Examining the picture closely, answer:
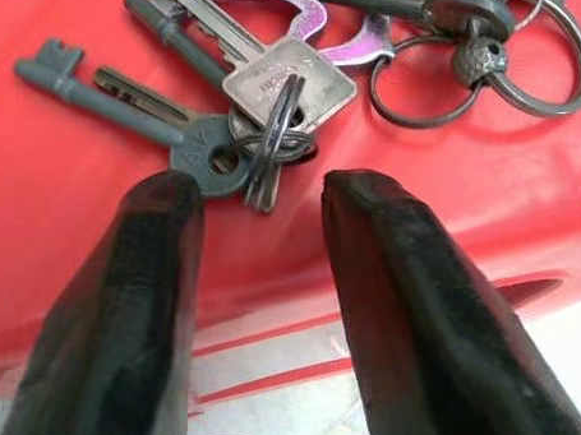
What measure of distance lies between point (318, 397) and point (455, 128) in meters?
0.45

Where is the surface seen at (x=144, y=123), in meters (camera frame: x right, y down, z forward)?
(-0.033, -0.021, 0.114)

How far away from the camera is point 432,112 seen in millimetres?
117

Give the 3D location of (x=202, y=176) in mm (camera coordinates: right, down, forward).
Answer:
(-19, -9, 111)

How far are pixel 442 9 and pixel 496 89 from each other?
22mm

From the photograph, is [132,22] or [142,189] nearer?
[142,189]

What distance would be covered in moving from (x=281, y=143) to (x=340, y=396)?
1.503 ft

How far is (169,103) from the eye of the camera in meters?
0.11

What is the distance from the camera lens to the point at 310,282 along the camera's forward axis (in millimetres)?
108

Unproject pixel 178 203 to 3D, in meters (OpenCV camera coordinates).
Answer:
(-0.017, -0.002, 0.077)

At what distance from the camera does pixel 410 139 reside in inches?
4.57

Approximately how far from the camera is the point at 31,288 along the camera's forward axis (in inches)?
4.23

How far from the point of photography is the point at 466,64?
116 millimetres

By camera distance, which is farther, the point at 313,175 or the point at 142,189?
the point at 313,175

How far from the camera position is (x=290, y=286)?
0.353ft

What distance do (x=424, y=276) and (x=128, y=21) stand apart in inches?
3.58

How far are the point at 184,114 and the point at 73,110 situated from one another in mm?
25

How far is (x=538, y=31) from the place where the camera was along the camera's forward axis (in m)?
0.13

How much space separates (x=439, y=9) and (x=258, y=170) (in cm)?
5.1

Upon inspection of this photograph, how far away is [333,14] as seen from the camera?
114 millimetres

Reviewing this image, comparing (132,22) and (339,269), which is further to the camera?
(132,22)
